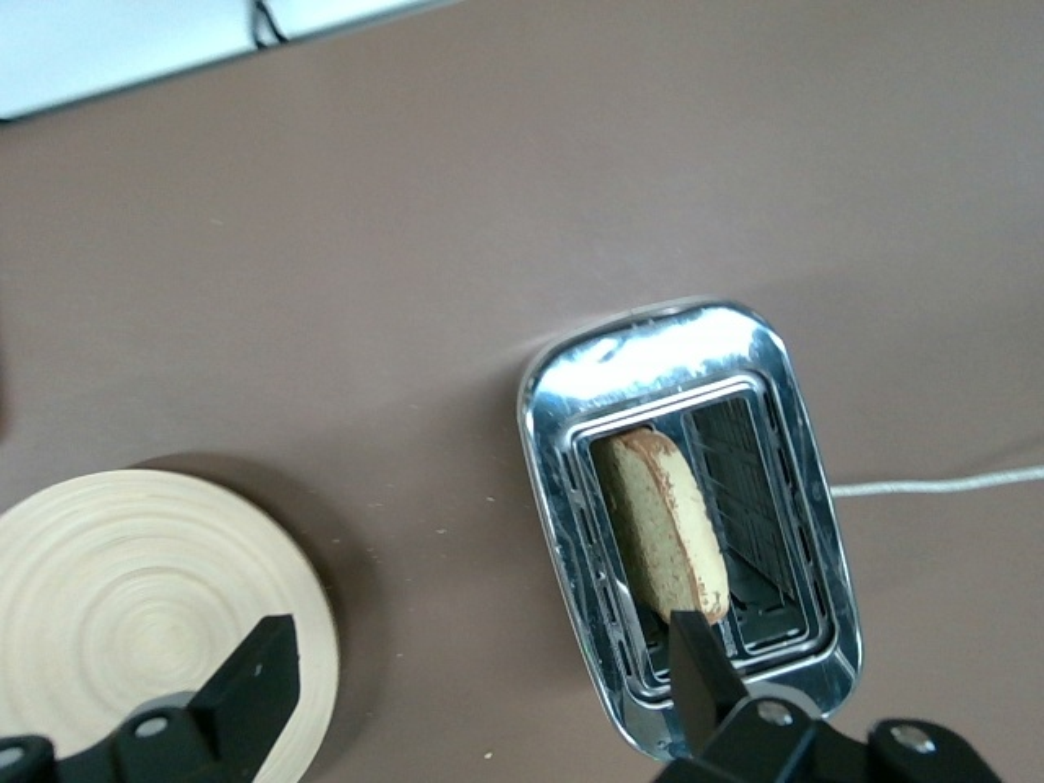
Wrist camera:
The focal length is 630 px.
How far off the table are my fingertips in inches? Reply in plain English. The tips are 13.9 inches up.
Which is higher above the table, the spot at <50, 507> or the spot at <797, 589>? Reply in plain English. The spot at <797, 589> is higher.
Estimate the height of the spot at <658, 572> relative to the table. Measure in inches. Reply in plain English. It's 7.2 inches up.
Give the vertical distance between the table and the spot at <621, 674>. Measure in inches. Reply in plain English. Its height is 6.9 inches.
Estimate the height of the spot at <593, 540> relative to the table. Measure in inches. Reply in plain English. Its height is 7.0 inches.
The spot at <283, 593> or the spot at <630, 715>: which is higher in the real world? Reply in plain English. It's the spot at <630, 715>.
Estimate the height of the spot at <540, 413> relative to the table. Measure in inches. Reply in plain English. It's 7.0 inches up.
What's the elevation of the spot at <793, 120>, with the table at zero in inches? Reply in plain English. Its height is 0.0 inches.
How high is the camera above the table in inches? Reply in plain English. The camera is at 20.2 inches.
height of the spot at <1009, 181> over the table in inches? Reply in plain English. It's 0.0 inches up.
